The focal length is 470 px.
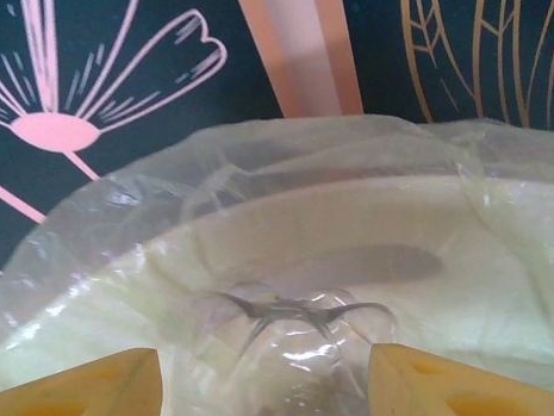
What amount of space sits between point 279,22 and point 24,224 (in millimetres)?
214

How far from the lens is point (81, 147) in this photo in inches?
9.96

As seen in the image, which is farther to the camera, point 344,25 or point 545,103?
point 545,103

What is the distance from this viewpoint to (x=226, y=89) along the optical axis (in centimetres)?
23.7

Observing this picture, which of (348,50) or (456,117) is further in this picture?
(456,117)

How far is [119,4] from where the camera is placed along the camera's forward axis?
191 mm

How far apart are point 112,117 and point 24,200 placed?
0.09m

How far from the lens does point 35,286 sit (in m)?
0.12

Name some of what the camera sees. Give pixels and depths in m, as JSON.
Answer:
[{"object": "liner", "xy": [111, 264], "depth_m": 0.118}]

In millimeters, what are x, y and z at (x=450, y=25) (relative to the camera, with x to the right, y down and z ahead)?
(83, -87, 226)

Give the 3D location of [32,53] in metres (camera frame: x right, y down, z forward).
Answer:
(-0.109, -0.069, 0.202)

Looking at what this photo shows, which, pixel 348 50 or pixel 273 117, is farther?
pixel 273 117

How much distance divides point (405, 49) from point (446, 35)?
20mm

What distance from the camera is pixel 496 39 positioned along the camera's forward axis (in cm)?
23.7

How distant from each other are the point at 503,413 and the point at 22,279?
11.0cm

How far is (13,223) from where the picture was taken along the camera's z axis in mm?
299

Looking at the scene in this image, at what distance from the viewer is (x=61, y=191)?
0.28 meters

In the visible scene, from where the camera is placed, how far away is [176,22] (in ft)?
0.66
